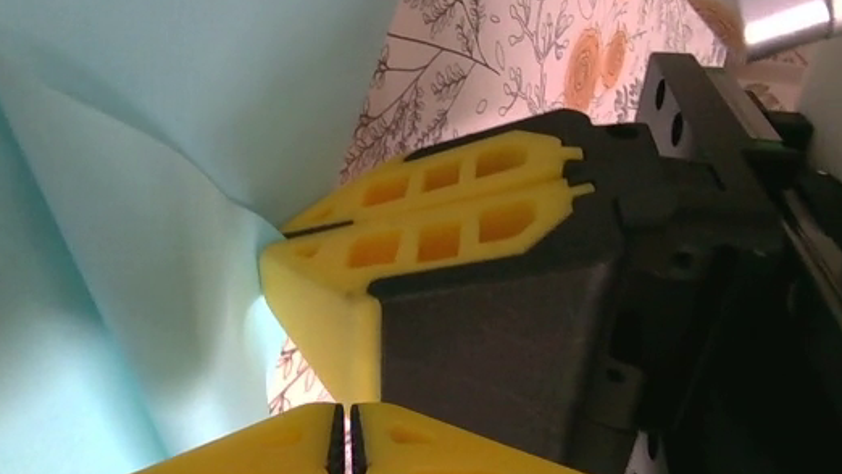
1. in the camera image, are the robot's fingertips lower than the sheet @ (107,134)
yes
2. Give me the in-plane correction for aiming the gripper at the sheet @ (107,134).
left by 4 cm and up by 4 cm
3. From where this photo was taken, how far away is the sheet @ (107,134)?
10 cm
